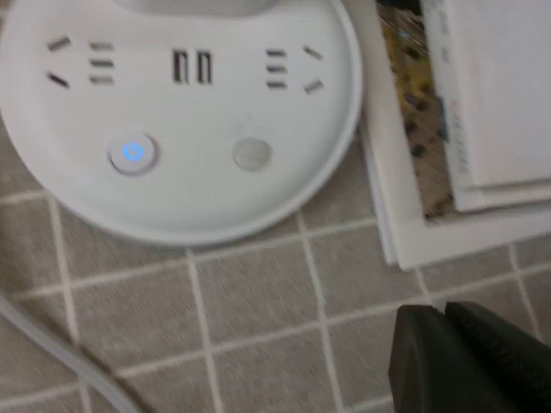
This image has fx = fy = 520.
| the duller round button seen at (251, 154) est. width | 14 mm. |
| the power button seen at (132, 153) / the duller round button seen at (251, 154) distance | 42 mm. |
